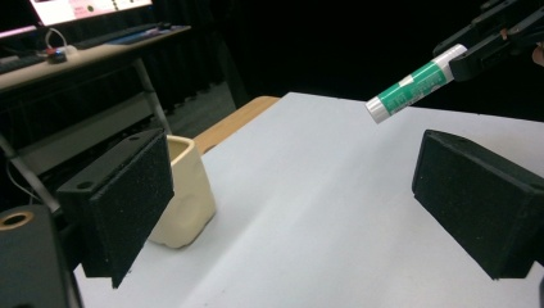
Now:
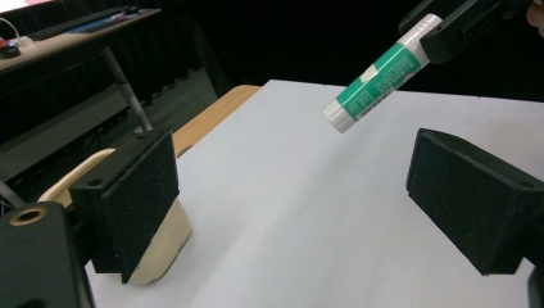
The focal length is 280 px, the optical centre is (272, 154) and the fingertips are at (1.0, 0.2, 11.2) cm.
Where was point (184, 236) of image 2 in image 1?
[210, 214]
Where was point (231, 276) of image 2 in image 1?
[249, 247]
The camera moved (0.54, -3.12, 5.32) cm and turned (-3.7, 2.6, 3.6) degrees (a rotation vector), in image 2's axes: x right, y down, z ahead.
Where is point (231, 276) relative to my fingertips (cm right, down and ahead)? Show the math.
Match in image 1: (249, 247)
Lens distortion: small
Without the rotation = (249, 247) rotated by (3.7, -2.6, -3.6) degrees = (242, 229)
Disparity in y = 229 - 276 = -47 px
Pixels from centre = 229 - 154 = 75 px
Depth = (focal length * move down - pixels from centre * move ahead) / disparity = (280 * (-3.12) - 75 * 5.32) / (-47) = (-873.6 - 399) / (-47) = -1272.6 / (-47) = 27.1 cm
Right of the camera = (x - centre x) * depth / focal length = (231 - 272) * 27.1 / 280 = -4.0 cm
Down from the camera = (y - centre y) * depth / focal length = (276 - 154) * 27.1 / 280 = 11.8 cm
Offset = (right, down, depth) - fingertips = (-4.0, 11.8, 27.1) - (1.0, 0.2, 11.2) = (-5.0, 11.6, 15.9) cm
Would closing now pinch that exact spot? no
